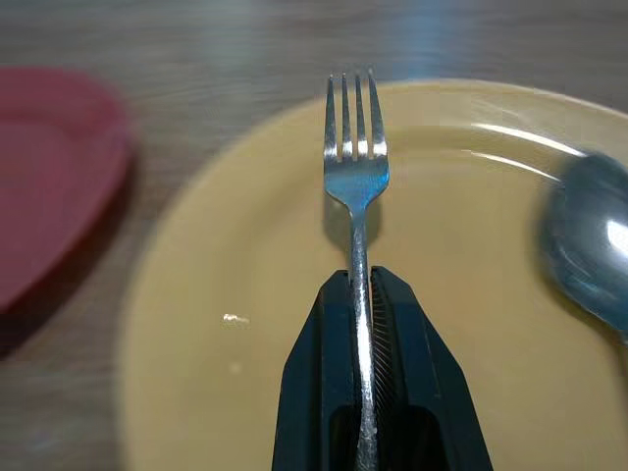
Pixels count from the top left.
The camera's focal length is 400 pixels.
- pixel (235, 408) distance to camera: 10 centimeters.
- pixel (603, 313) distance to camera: 11 centimeters.
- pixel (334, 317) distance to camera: 8 centimeters.
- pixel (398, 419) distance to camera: 7 centimeters.
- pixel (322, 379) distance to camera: 7 centimeters.
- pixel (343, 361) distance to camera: 7 centimeters.
